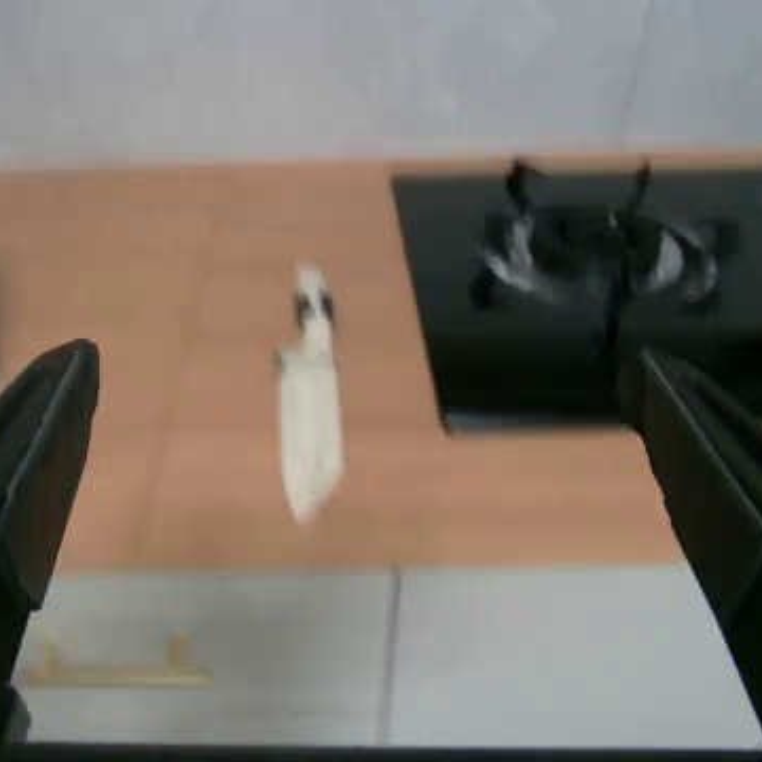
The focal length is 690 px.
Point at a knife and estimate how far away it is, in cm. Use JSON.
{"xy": [307, 379], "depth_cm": 48.9}
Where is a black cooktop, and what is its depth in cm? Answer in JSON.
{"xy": [530, 337], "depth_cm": 54.2}
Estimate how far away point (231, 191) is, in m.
0.750
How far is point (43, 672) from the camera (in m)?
0.493
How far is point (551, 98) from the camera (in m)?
0.794
